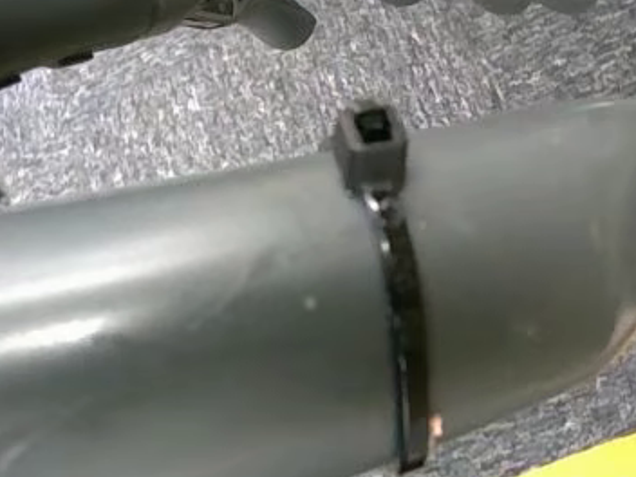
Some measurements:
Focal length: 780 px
Judging from the image, how far is point (271, 91) from point (206, 129)? Answer in cm. Just the number.
Answer: 8.0
how far between point (418, 116) and point (94, 156)
Answer in cm. Just the number.
Answer: 36.9
Identify the one closer to the camera: point (535, 56) or point (271, 91).
Answer: point (535, 56)
How far is it from point (631, 441) over to point (400, 58)? Answer in cm. Just the number.
Answer: 39.1
Quick sanity check: point (631, 441) more than 130 cm out from the camera? Answer yes or no.
Answer: no
